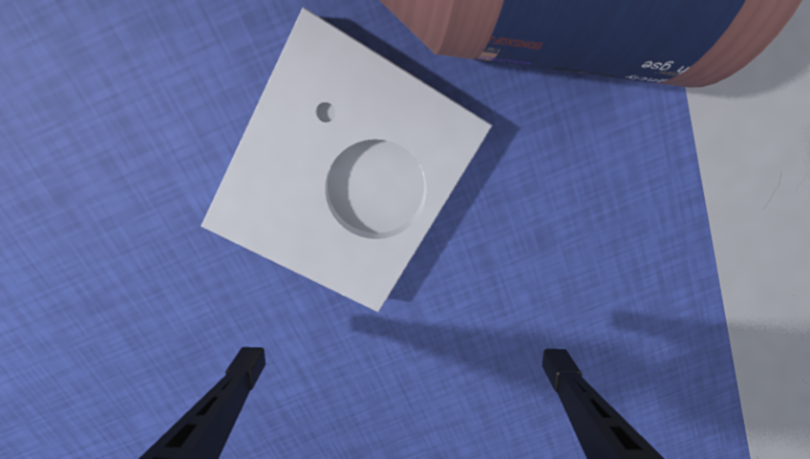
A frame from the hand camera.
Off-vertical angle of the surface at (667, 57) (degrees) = 32
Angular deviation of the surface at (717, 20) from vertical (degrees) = 59
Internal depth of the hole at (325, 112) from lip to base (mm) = 4
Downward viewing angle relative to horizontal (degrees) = 73
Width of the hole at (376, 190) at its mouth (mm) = 39
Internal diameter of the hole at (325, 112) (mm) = 7
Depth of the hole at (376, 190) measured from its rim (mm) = 8
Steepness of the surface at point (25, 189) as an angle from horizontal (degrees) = 0
